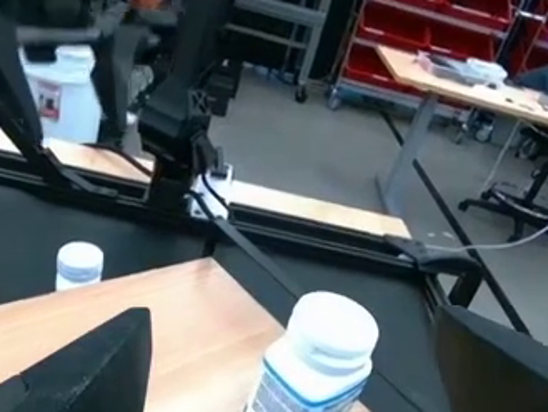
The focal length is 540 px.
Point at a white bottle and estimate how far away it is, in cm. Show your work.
Position in the image: (315, 364)
Edges: (263, 361), (351, 406)
Apparent size = √((351 − 263)² + (406 − 361)²) = 99 px
Actual size ≈ 4.6 cm
Depth = focal length × actual size ÷ apparent size = 540 × 4.6 ÷ 99 = 25.1 cm
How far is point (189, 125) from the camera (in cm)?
64.0
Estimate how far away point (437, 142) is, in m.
4.38
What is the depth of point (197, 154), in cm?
66.9
